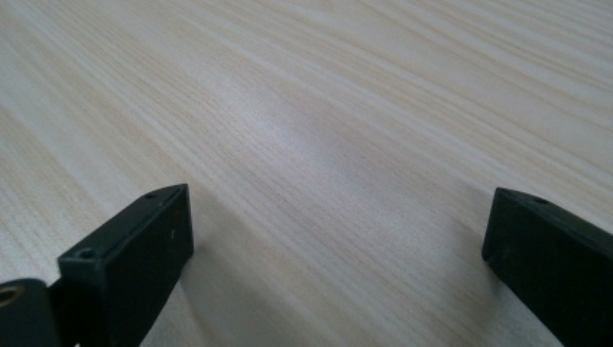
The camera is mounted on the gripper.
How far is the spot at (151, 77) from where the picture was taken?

13.2cm

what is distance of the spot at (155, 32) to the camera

14.5cm

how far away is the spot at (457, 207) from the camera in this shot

10.5cm

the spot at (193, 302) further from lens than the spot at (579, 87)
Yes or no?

No

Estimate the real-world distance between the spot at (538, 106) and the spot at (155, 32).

16.9cm

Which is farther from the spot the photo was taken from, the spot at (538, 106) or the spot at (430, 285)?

The spot at (538, 106)

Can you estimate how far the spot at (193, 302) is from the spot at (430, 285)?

7.0cm

